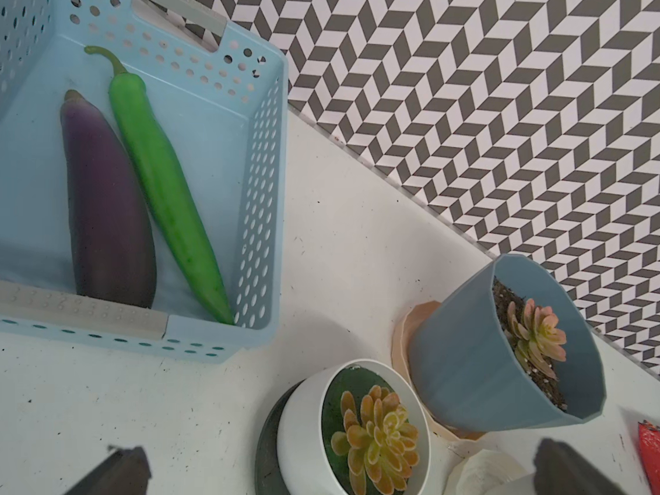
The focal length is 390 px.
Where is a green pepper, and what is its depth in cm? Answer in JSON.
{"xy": [144, 137], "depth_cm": 35.0}
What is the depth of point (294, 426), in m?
0.27
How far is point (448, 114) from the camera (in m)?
0.49
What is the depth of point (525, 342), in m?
0.35
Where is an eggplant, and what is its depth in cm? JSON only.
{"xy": [109, 222], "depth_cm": 28.4}
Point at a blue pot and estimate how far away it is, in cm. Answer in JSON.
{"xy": [474, 388], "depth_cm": 32.4}
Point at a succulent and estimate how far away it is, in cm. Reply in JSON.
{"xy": [378, 438], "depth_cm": 26.2}
